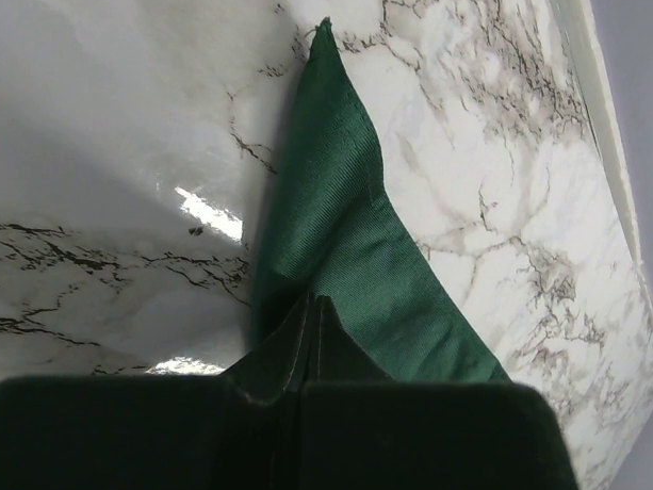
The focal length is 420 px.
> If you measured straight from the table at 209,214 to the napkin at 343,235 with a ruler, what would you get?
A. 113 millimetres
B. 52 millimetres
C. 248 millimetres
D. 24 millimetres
B. 52 millimetres
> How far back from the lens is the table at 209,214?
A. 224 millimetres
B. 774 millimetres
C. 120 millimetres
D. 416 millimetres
C. 120 millimetres
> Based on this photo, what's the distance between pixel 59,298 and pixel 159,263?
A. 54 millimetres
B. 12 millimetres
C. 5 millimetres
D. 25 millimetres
D. 25 millimetres
